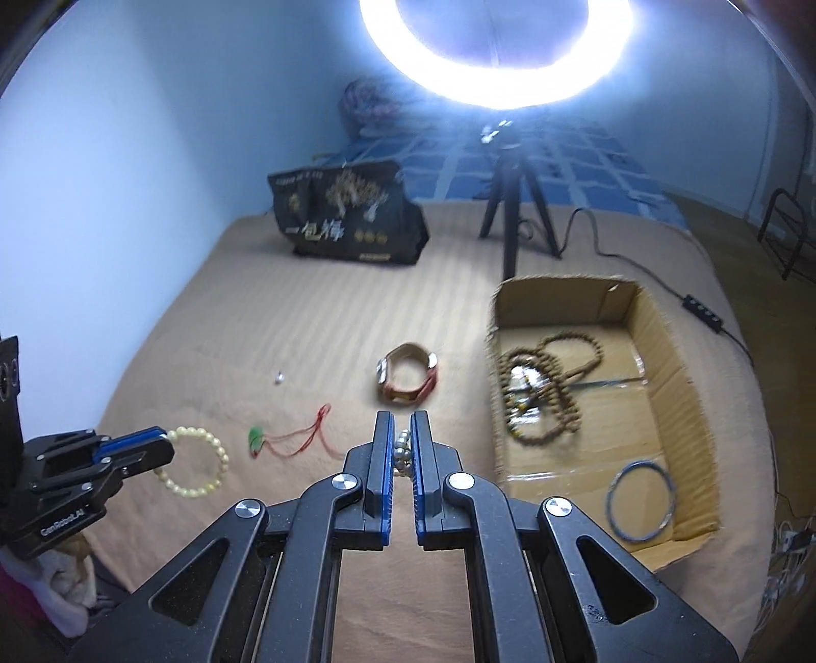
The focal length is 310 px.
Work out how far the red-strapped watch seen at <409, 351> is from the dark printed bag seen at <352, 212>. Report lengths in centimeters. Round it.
That's roughly 22cm.

